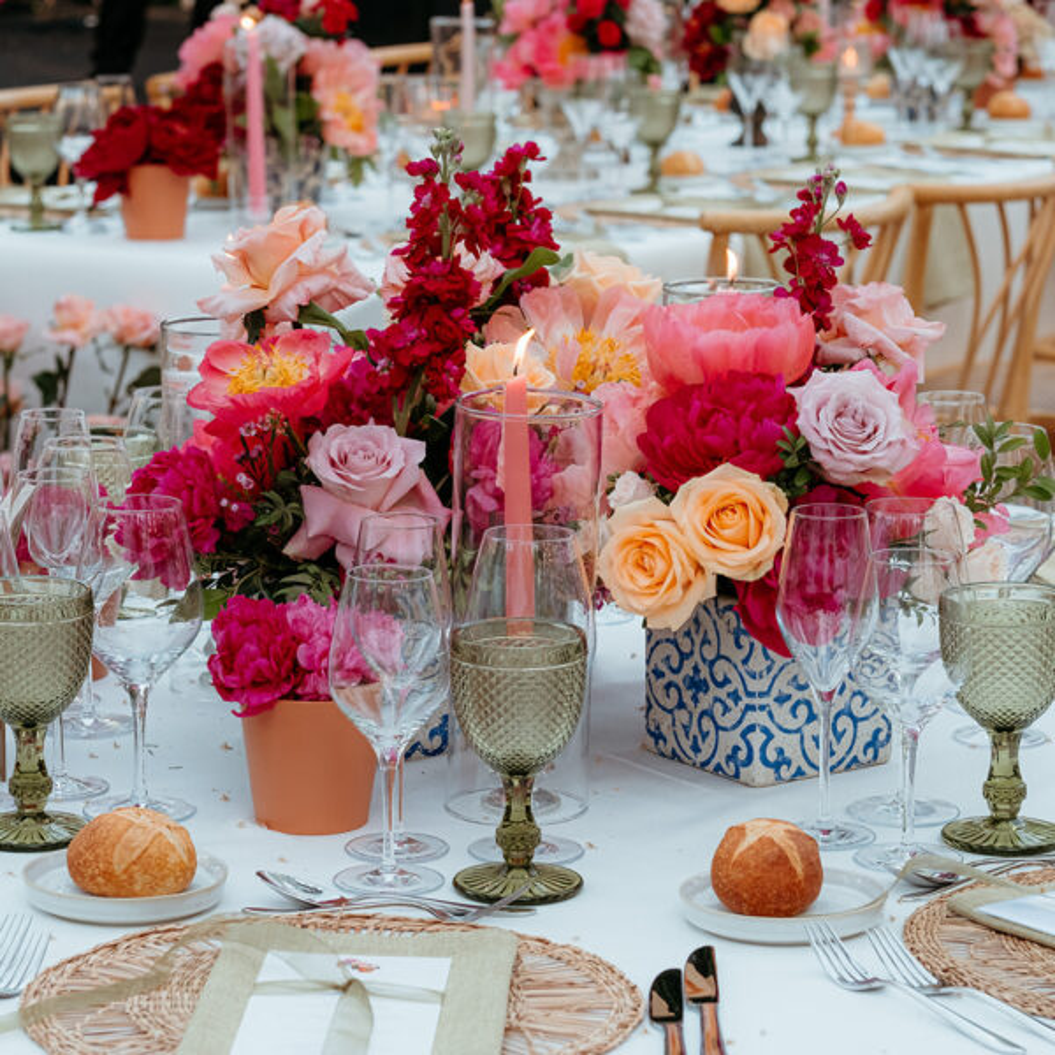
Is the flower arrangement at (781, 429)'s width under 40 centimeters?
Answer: Yes
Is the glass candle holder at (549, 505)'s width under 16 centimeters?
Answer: Yes
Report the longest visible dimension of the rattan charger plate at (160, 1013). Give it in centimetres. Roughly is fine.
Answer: 35 centimeters
